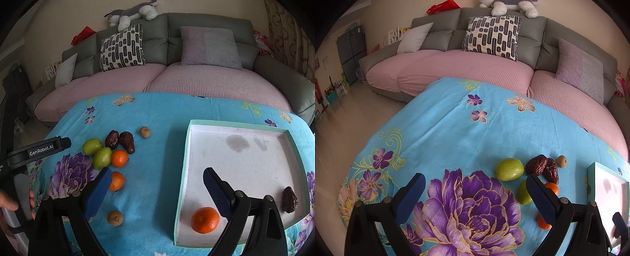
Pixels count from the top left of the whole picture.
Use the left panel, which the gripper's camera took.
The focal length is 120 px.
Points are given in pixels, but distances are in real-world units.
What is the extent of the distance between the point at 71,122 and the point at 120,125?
0.217m

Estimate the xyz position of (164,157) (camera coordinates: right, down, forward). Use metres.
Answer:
(0.014, 0.041, 0.227)

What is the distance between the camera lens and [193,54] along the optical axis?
0.582 m

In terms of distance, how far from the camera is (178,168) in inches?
8.09

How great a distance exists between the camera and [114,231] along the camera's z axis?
0.449 feet

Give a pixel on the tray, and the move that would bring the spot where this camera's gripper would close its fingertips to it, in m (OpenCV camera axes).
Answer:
[236, 157], offset (0.153, 0.006, 0.066)

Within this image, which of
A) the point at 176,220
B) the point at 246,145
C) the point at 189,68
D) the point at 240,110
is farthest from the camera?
the point at 189,68

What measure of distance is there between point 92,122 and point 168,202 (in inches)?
12.51

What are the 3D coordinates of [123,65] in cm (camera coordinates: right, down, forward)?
(-24.7, -51.0, 75.3)

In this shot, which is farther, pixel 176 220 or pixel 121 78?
pixel 121 78

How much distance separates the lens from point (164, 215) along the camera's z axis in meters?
0.151

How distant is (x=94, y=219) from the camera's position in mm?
151

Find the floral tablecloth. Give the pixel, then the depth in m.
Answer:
(149, 183), 0.193 m

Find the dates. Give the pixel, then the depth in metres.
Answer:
[126,142], 0.242 metres

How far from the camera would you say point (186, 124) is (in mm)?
280

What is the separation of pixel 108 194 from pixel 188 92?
40.3 cm

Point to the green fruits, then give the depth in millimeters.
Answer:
(102,157), 215 millimeters

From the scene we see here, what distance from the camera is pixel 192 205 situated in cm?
15.6

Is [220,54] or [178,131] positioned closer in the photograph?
[178,131]

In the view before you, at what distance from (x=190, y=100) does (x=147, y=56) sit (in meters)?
0.708

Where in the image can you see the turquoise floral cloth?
(157, 122)

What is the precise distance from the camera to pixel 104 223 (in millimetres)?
146
